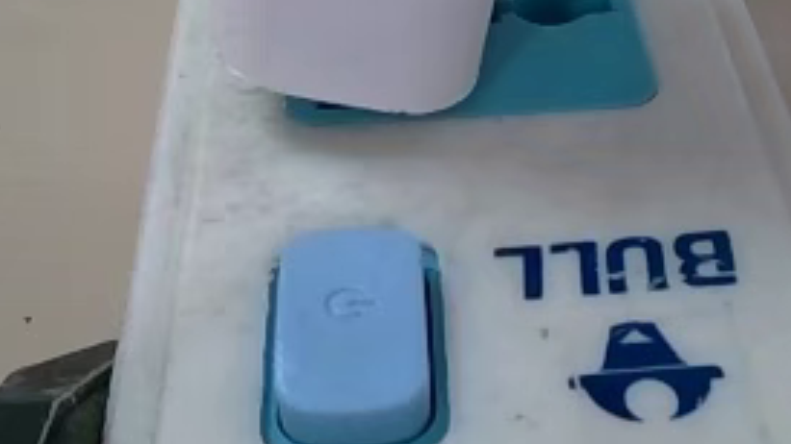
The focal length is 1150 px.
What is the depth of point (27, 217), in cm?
13.8
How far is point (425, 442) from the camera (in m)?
0.075
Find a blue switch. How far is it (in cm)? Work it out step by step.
Pixel: (347, 356)
Edges: (272, 338), (428, 338)
Apparent size = 428 - 272 = 156 px
Real size ~ 1.1 cm
Depth = focal length * real size / apparent size = 1150 * 1.1 / 156 = 8.1 cm
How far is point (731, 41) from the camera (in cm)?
10.2
